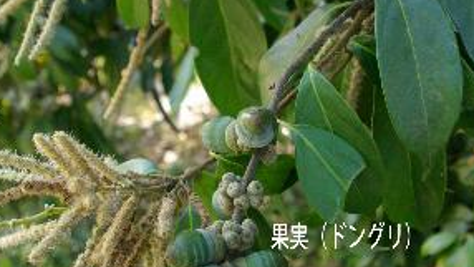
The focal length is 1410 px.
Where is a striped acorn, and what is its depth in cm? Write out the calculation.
Location: (196, 249)
Opposite edges: (166, 256), (224, 244)
Span in the image = √((224 − 166)² + (256 − 244)²) = 59 px
Actual span ≈ 1.9 cm
Distance = focal length × actual span ÷ span in the image = 1410 × 1.9 ÷ 59 = 45.4 cm
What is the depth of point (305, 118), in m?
0.503
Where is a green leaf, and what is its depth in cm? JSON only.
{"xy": [416, 63], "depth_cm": 49.1}
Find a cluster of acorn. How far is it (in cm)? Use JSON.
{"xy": [224, 249], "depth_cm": 46.8}
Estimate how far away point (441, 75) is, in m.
0.488
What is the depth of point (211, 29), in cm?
64.9
